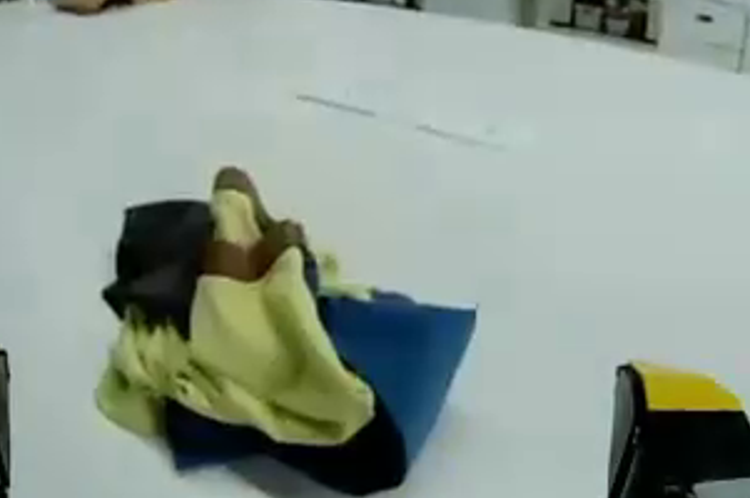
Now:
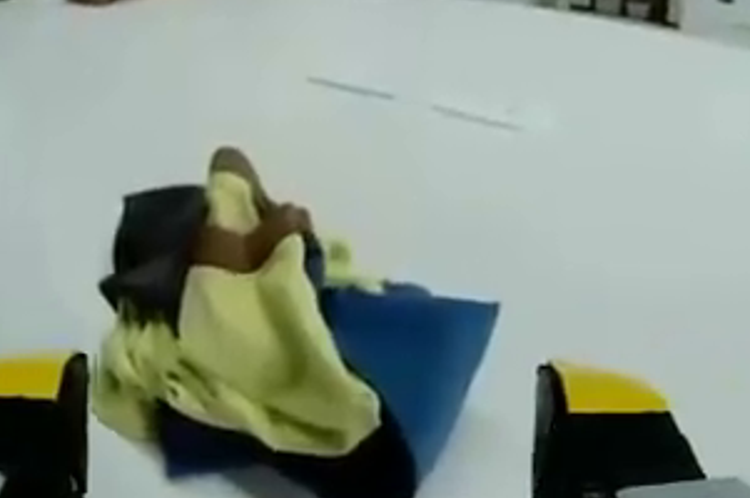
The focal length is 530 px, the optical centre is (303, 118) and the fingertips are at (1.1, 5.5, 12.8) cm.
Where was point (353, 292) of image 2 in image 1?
[346, 300]
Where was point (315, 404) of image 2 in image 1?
[315, 399]
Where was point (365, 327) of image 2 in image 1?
[357, 331]
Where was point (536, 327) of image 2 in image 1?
[516, 329]
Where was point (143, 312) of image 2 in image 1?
[151, 317]
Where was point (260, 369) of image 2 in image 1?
[264, 369]
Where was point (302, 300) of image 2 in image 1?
[303, 306]
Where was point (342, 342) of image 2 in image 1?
[339, 344]
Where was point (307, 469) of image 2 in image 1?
[307, 458]
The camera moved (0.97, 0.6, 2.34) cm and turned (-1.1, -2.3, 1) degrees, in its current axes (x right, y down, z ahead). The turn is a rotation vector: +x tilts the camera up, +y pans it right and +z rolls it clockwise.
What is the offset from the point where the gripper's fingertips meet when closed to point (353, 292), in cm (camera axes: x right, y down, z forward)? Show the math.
In image 1: (346, 300)
Lens distortion: small
With the camera's turn undone = (346, 300) rotated by (1.1, 2.3, -1) degrees = (370, 288)
Parallax in x = 370 - 353 = 17 px
Pixels from centre = 370 - 303 = 67 px
Depth = (focal length * move right - pixels from centre * move ahead) / parallax = (530 * 0.97 - 67 * 2.34) / 17 = (514.1 - 156.78) / 17 = 357.32 / 17 = 21.0 cm
Right of the camera: about 2.1 cm
Down from the camera: about 7.2 cm
Offset = (right, down, depth) - fingertips = (2.1, 7.2, 21.0) - (1.1, 5.5, 12.8) = (1.0, 1.7, 8.2) cm
Between the fingers? no
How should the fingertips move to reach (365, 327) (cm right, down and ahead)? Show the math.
In image 1: (357, 331)
Lens distortion: small
With the camera's turn undone = (357, 331) rotated by (1.1, 2.3, -1) degrees = (382, 319)
Parallax in x = 382 - 365 = 17 px
Pixels from centre = 382 - 303 = 79 px
Depth = (focal length * move right - pixels from centre * move ahead) / parallax = (530 * 0.97 - 79 * 2.34) / 17 = (514.1 - 184.86) / 17 = 329.24 / 17 = 19.4 cm
Right of the camera: about 2.4 cm
Down from the camera: about 8.2 cm
Offset = (right, down, depth) - fingertips = (2.4, 8.2, 19.4) - (1.1, 5.5, 12.8) = (1.3, 2.7, 6.6) cm
Between the fingers? no
